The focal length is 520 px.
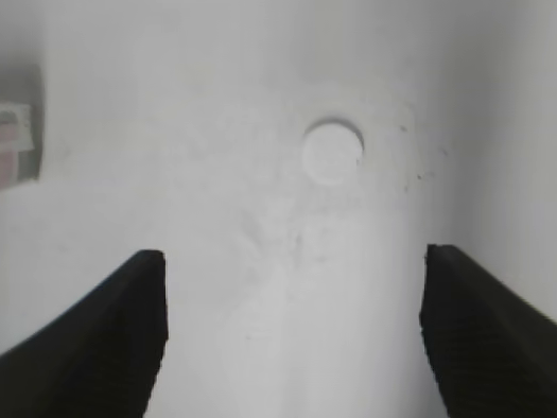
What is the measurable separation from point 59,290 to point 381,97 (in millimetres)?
254

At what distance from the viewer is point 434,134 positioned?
312 mm

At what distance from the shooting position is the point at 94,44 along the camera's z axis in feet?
1.086

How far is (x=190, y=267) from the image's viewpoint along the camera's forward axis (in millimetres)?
355

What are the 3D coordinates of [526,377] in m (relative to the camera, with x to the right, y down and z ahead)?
(0.034, 0.023, 0.073)

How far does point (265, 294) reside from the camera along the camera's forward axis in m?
0.352

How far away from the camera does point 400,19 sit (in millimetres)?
300

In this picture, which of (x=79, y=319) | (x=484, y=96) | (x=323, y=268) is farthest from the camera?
(x=323, y=268)

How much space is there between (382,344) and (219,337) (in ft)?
0.361

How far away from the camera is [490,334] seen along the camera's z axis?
3.36 inches

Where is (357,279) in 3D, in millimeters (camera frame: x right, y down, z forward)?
(51, 46, 341)

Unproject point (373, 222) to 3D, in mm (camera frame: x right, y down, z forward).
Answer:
(61, 8, 330)

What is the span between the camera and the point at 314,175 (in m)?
0.327

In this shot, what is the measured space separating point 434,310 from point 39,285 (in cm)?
33.0

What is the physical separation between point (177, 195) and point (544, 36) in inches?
9.58

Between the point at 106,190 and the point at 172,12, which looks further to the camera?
the point at 106,190

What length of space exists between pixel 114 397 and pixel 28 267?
0.312 meters

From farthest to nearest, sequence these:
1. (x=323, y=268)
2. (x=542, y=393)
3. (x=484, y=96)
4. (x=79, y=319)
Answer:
(x=323, y=268) → (x=484, y=96) → (x=79, y=319) → (x=542, y=393)

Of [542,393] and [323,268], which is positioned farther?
[323,268]

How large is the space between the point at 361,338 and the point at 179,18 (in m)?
0.236

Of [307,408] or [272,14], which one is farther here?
[307,408]

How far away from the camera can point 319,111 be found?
0.320 metres

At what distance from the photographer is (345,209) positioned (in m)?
0.331
